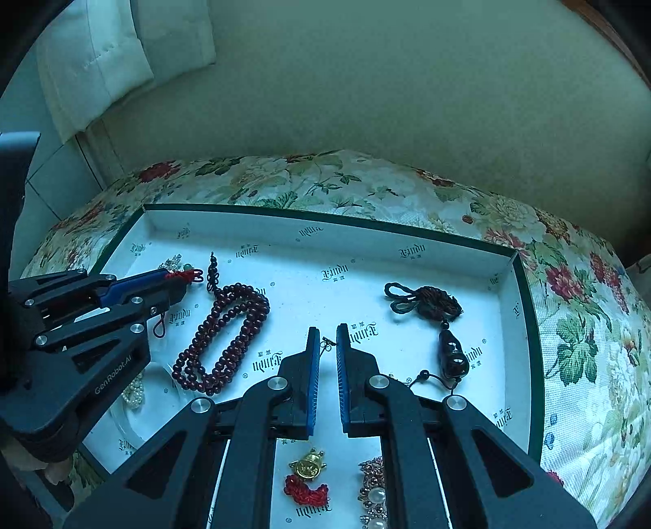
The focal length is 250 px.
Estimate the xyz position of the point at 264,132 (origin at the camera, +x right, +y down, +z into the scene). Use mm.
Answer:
(-106, -231, 355)

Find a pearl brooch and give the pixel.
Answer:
(372, 492)

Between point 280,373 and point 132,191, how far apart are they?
44.3 cm

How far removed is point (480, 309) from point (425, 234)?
0.067 metres

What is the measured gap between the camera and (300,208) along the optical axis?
0.223m

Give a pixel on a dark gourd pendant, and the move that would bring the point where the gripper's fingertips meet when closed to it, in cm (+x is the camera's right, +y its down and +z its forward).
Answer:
[450, 350], offset (6.8, 0.8, -0.4)

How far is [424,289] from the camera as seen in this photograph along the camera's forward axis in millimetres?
151

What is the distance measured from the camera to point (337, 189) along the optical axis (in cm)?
24.0

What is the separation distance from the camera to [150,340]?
144mm

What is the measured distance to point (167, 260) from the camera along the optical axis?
175 mm

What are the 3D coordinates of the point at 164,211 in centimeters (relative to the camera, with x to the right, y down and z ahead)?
(-15.2, -5.6, 19.1)

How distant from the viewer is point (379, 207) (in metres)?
0.221

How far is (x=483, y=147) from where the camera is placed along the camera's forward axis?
0.947 feet

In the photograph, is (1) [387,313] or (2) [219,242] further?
(2) [219,242]

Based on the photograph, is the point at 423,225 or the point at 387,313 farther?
the point at 423,225

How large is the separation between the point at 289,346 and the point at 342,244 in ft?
0.255

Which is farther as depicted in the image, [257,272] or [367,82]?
[367,82]

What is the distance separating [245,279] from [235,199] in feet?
0.382

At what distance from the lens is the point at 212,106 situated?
0.322m
